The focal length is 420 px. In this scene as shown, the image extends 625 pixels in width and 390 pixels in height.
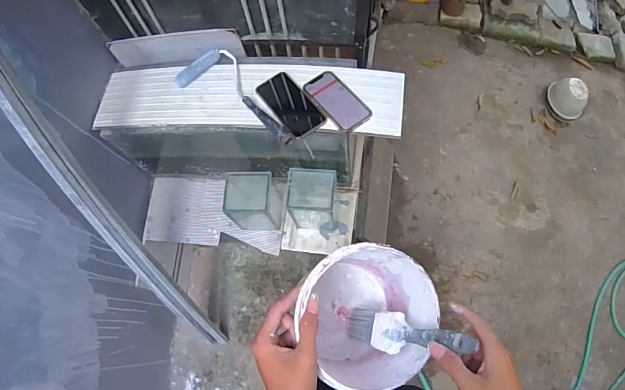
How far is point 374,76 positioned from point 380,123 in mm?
116

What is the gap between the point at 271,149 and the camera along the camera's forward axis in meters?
1.005

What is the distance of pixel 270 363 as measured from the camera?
399 millimetres

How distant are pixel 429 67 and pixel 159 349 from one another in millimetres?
1514

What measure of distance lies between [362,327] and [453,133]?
1.225 m

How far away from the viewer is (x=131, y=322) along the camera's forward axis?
111.1 cm

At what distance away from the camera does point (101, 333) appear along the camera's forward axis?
0.972 meters

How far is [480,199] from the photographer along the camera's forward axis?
147.5cm

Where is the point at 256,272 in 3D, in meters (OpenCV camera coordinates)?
(-0.202, 0.275, 1.464)

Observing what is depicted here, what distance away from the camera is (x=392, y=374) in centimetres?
45.2

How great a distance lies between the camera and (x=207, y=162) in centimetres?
111.7

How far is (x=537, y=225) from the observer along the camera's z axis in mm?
1432

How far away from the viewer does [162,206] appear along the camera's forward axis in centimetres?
118.3

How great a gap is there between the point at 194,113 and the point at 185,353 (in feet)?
2.994

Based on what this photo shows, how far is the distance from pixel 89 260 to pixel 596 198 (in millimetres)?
1792

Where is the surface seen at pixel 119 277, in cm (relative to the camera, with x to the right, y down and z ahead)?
(-54.2, 21.1, 106.0)

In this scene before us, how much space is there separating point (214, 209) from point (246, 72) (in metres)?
0.428

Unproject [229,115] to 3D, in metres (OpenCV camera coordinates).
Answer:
(-0.172, -0.170, 0.854)
